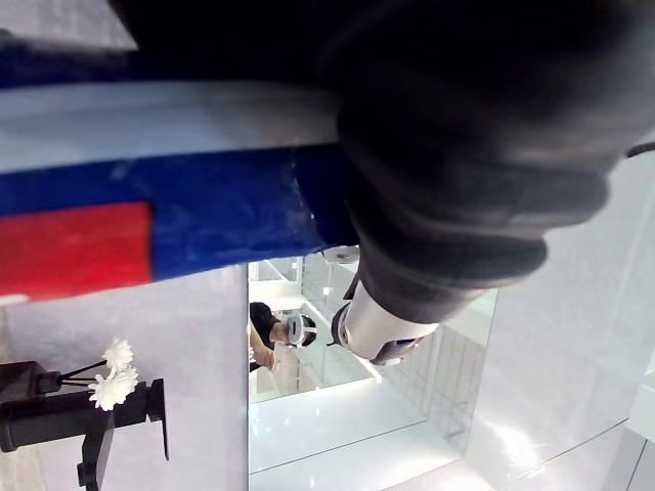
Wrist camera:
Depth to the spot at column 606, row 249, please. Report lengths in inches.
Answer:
35.1 in
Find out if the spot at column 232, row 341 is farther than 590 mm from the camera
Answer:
no
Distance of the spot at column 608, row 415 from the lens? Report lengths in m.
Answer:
1.135 m
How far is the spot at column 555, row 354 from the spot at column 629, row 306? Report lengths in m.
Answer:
0.328 m
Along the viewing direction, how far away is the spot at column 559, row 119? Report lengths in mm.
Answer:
43 mm
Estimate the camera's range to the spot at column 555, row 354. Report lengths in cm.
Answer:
93.7 cm
